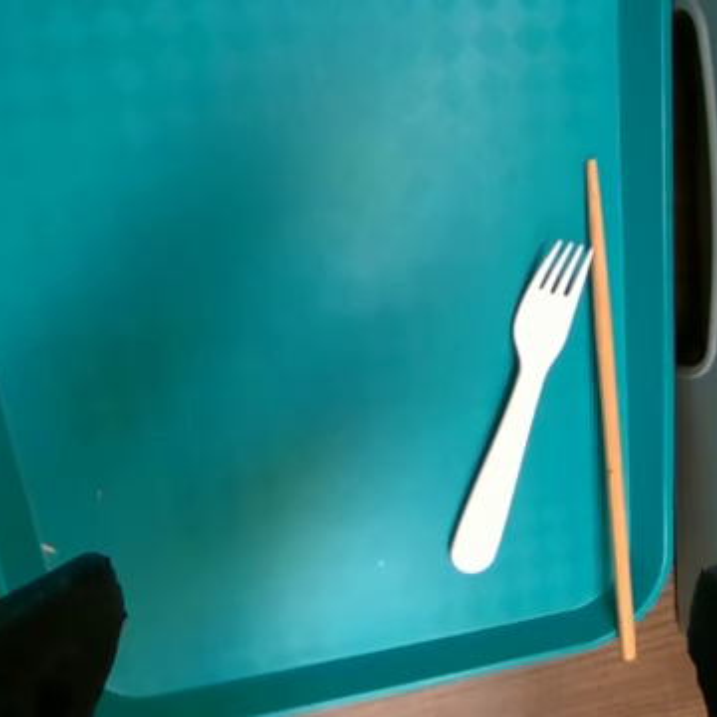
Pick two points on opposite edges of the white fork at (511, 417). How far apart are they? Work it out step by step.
Real span ≈ 15.9 cm
Edges: (461, 571), (568, 245)
Apparent span = √((568 - 461)² + (571 - 245)²) = 343 px
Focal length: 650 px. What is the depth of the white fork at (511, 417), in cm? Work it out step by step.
Distance = focal length × real span / apparent span = 650 × 15.9 / 343 = 30.1 cm
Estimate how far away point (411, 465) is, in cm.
29.7
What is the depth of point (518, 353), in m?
0.286
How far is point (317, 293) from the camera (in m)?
0.273
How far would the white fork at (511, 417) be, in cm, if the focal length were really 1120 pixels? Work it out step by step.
Distance = focal length × real span / apparent span = 1120 × 15.9 / 343 = 51.9 cm
